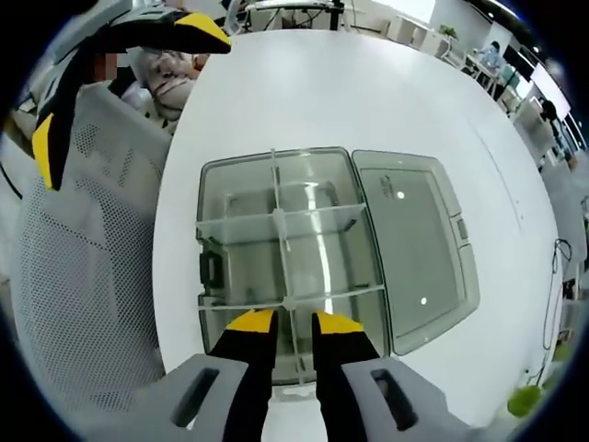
> Is point (x=347, y=308) or point (x=356, y=325) the nearer one? Return JSON.
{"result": "point (x=356, y=325)"}
> Estimate depth: point (x=430, y=107). Give it in inches. Return JSON.
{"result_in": 9.7}
> What distance separates point (x=350, y=146) from the camera? Give it in inches. Return JSON.
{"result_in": 7.9}
> Is it point (x=280, y=386) or point (x=211, y=79) that's farther from the camera? Return JSON.
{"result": "point (x=211, y=79)"}
